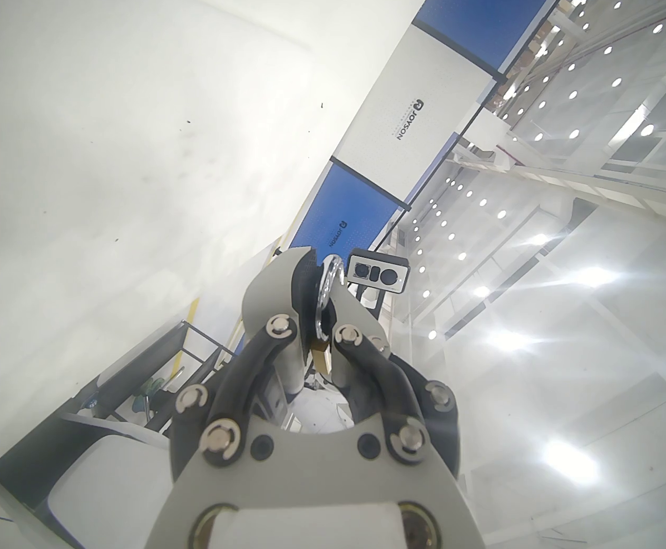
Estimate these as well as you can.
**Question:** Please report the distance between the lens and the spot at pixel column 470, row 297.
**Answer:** 581.4 cm.

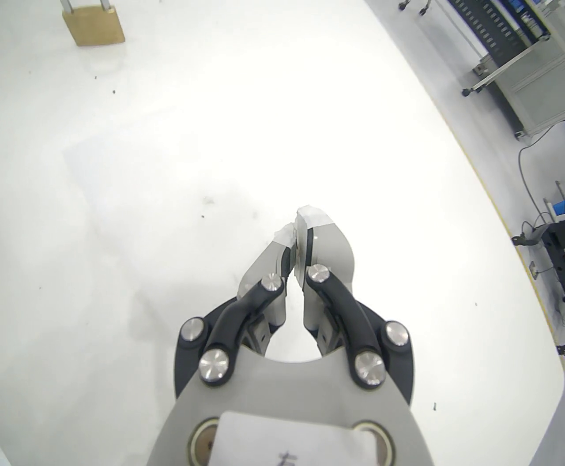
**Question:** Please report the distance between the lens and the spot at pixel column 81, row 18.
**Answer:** 15.7 cm.

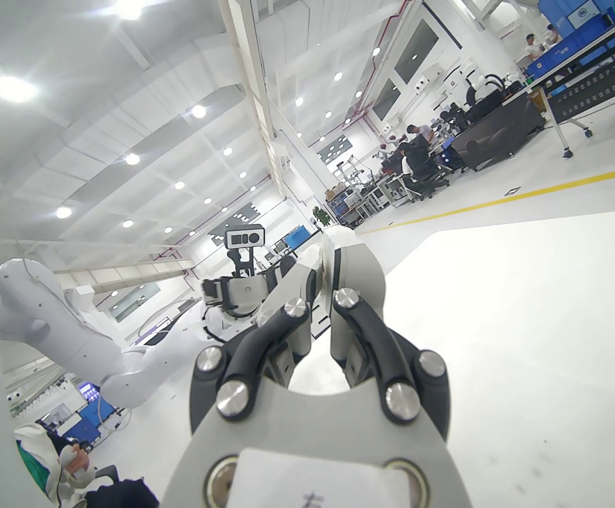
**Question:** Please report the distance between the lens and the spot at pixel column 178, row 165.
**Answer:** 389.7 cm.

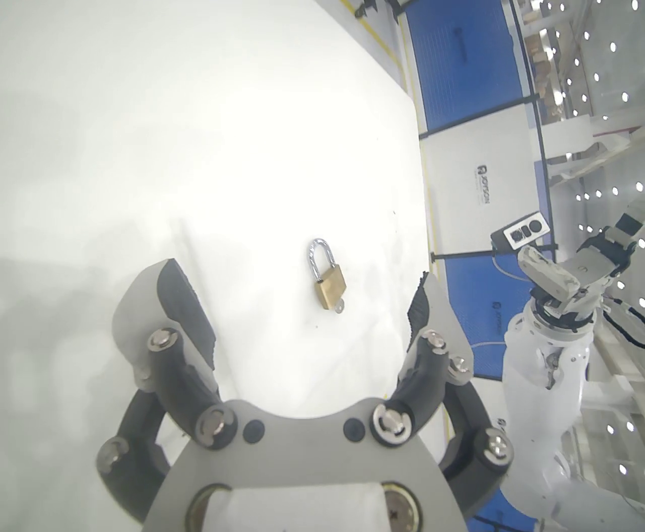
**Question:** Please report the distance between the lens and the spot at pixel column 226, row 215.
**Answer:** 19.1 cm.

